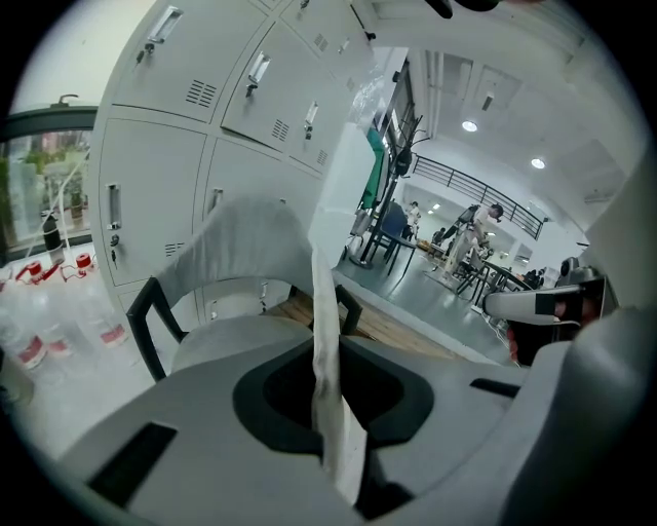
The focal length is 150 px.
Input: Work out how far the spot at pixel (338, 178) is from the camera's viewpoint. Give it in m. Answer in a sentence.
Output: The distance between the lens and the spot at pixel (338, 178) is 0.81 meters.
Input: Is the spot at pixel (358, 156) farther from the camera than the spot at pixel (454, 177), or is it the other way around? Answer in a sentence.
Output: Ranking the spot at pixel (358, 156) and the spot at pixel (454, 177) by depth, the farther comes out as the spot at pixel (454, 177).
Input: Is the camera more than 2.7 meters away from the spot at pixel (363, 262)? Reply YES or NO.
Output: NO
